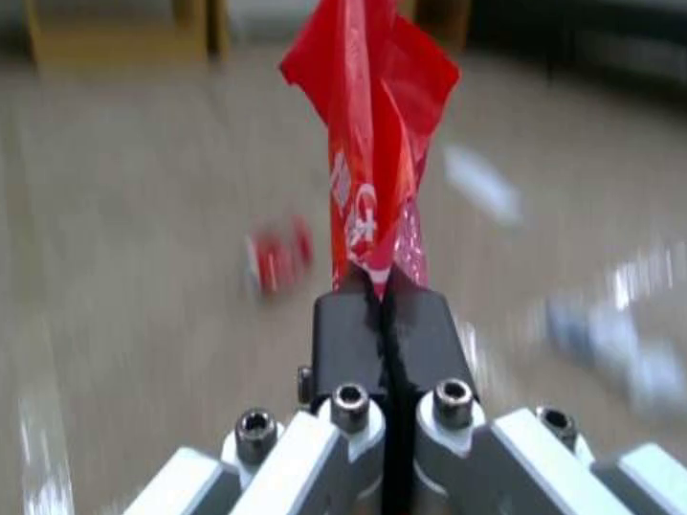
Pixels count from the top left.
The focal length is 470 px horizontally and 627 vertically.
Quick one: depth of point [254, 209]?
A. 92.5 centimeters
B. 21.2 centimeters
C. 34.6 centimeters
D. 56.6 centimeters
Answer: A
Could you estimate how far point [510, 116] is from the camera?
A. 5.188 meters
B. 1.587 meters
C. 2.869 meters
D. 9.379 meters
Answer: B
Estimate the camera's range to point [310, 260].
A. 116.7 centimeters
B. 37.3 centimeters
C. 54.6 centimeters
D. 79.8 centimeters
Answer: D
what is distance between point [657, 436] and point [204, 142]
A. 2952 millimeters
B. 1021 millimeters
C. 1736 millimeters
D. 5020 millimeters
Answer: B
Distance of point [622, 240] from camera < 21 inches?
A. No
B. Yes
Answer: A
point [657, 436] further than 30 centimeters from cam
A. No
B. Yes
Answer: B
